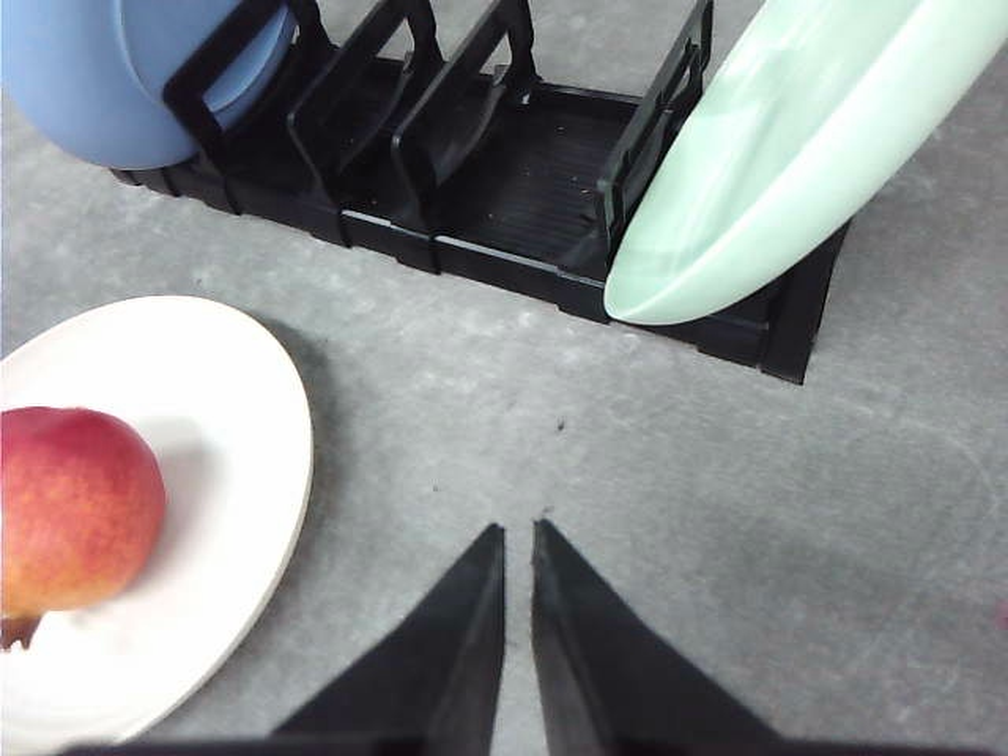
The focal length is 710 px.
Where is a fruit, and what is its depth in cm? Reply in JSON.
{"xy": [82, 476], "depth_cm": 24.1}
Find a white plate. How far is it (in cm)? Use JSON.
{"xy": [186, 369], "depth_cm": 33.9}
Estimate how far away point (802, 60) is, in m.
0.266
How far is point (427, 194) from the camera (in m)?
0.306
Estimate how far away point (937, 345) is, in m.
0.265
